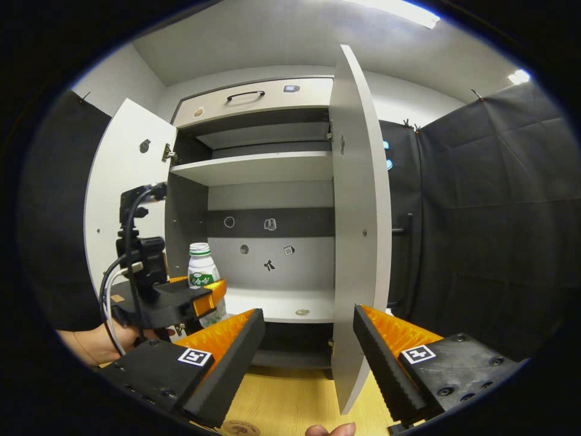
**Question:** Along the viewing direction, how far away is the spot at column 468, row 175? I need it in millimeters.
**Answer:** 618 millimeters.

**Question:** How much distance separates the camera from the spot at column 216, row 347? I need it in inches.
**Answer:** 3.2 inches.

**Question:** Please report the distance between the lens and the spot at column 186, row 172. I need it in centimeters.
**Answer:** 52.7 centimeters.

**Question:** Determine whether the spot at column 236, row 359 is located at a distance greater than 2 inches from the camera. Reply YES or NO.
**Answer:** YES.

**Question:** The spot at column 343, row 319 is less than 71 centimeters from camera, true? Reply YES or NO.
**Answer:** YES.

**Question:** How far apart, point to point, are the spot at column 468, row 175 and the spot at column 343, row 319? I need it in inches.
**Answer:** 36.8 inches.

